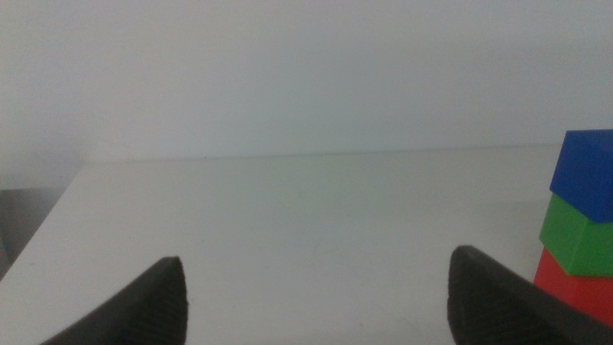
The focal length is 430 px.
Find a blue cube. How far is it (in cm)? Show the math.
Position in the image: (581, 182)
Endpoints: (581, 130), (581, 211)
Span in the image = 211 - 130 = 81 px
Actual span: about 6.1 cm
Depth = focal length * actual span / span in the image = 430 * 6.1 / 81 = 32.4 cm
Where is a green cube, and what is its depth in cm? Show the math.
Position in the image: (576, 239)
Endpoints: (565, 270), (589, 221)
Span in the image = sqrt((589 - 565)^2 + (270 - 221)^2) = 55 px
Actual span: about 4.2 cm
Depth = focal length * actual span / span in the image = 430 * 4.2 / 55 = 32.8 cm
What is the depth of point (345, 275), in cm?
42.2
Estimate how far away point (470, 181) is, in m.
0.61
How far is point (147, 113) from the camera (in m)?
0.61
